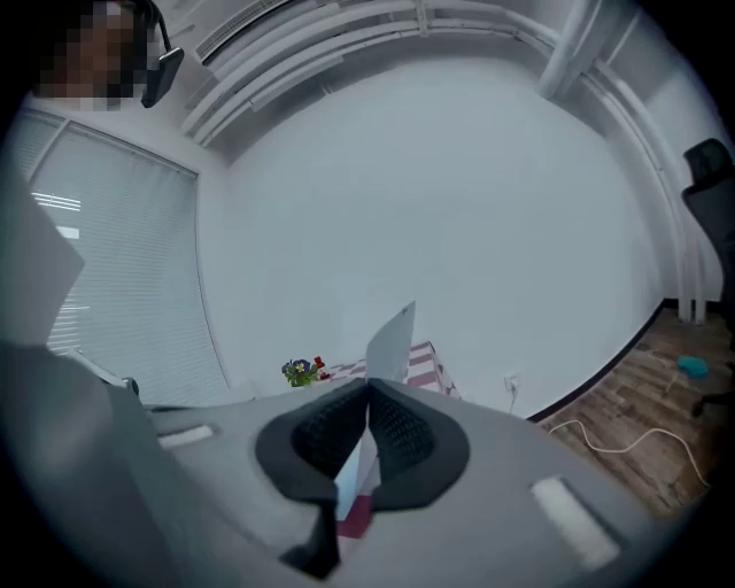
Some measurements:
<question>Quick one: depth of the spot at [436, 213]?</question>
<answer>roughly 28.6 inches</answer>
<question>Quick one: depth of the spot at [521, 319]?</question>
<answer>roughly 25.5 inches</answer>
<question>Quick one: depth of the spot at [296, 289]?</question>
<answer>roughly 36.3 inches</answer>
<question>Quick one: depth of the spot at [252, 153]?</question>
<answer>roughly 40.2 inches</answer>
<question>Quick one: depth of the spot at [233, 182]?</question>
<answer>roughly 42.1 inches</answer>
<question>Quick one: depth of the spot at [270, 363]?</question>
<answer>roughly 39.2 inches</answer>
